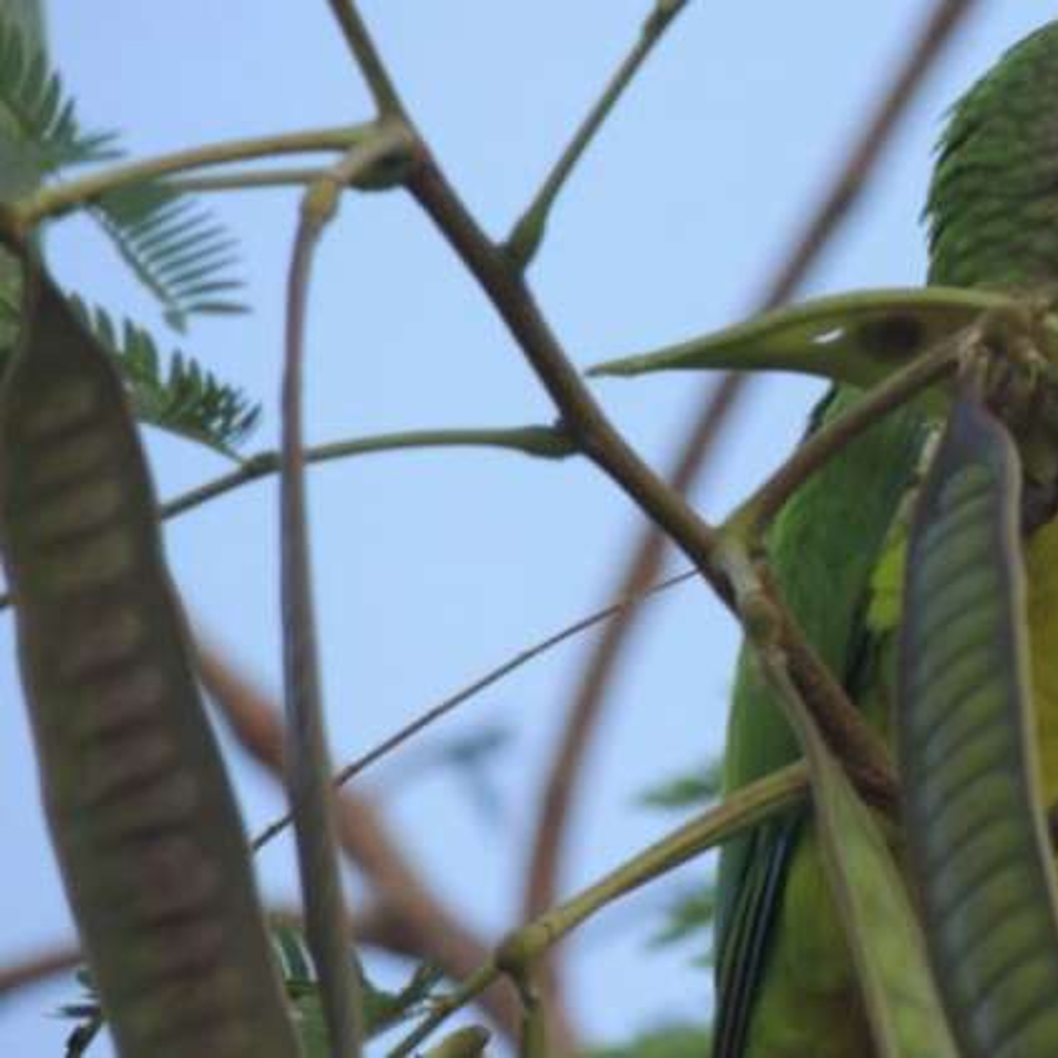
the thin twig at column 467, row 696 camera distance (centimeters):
60
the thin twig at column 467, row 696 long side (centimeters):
7
